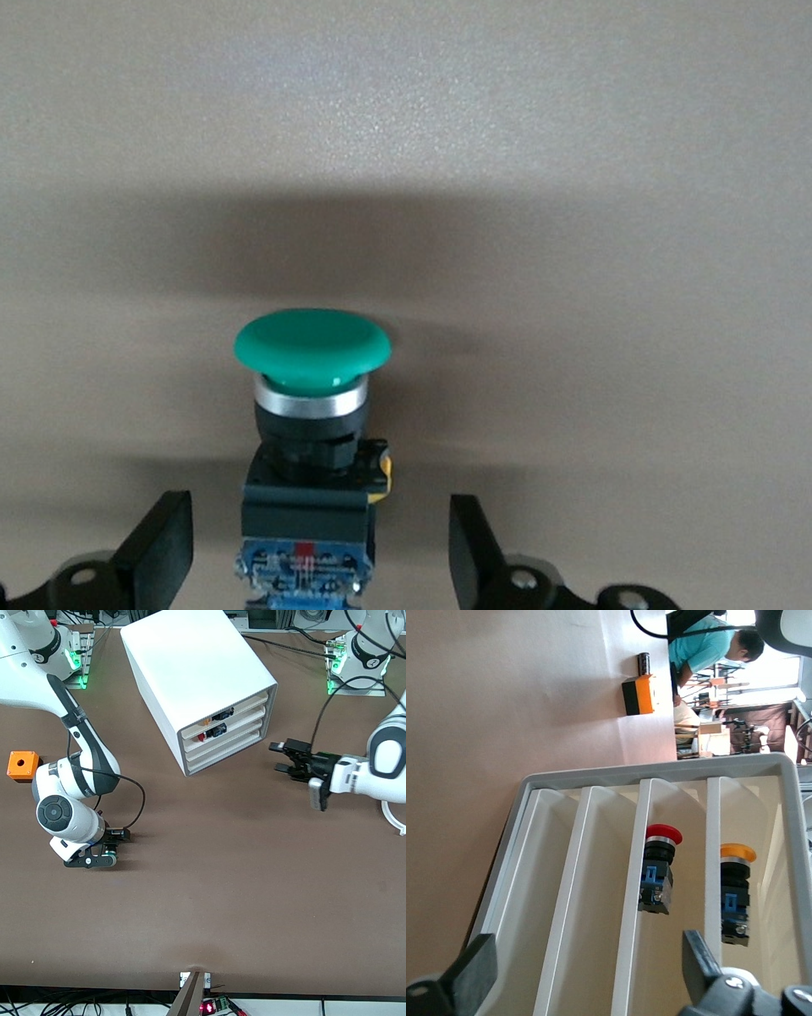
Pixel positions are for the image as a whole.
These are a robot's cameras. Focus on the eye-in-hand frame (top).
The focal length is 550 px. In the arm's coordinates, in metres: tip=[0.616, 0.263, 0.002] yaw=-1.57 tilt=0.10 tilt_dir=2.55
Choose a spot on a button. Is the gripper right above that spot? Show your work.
Button: at (313, 344)
Going straight down, the gripper lands at: (325, 516)
Gap right in the picture ≈ 0.001 m
Gap up in the picture ≈ 0.059 m
Picture right, in the arm's axes = (cos(yaw), sin(yaw)) = (cos(-1.57), sin(-1.57)) = (0.001, -1.000)
Picture up, in the arm's axes = (-sin(yaw), cos(yaw)) = (1.000, 0.001)
Move = gap right × picture right + gap up × picture up = 0.001 × (0.001, -1.000) + 0.059 × (1.000, 0.001) = (0.059, -0.001) m
Goal = tip + move = (0.616, 0.263) + (0.059, -0.001) = (0.675, 0.262) m
Distance to move = √(0.059² + (-0.001)²) = 0.059 m
Lined up (within 0.02 m)? 0.059 ≥ 0.02, so no
